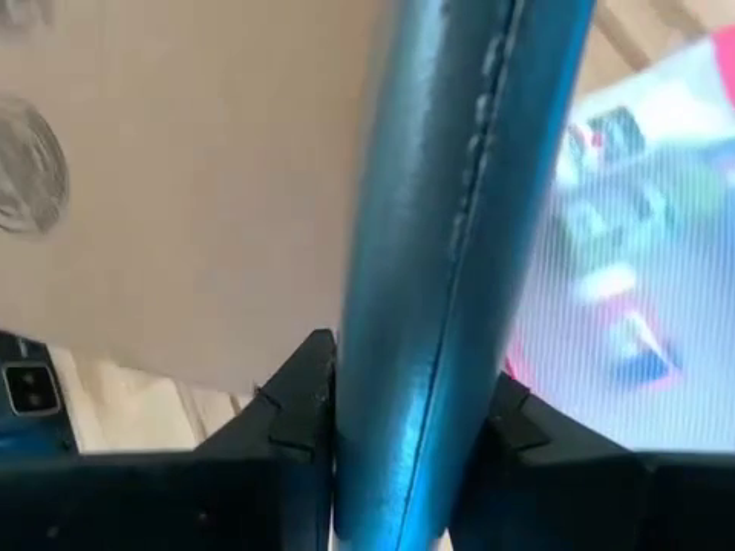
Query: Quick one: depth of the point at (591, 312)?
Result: 32.6 cm
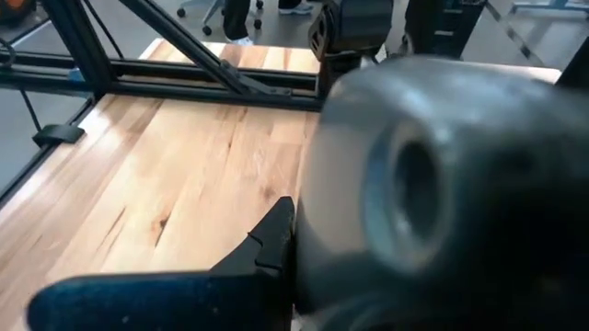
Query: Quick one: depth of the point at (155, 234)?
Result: 30.8 cm
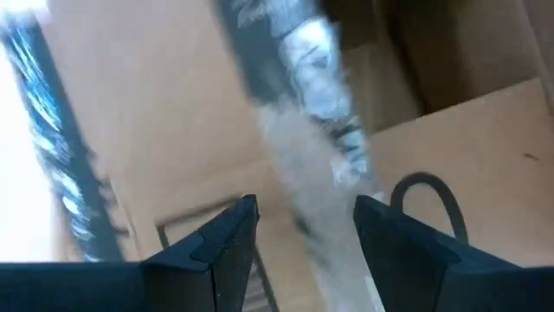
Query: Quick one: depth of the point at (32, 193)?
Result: 21.0 cm
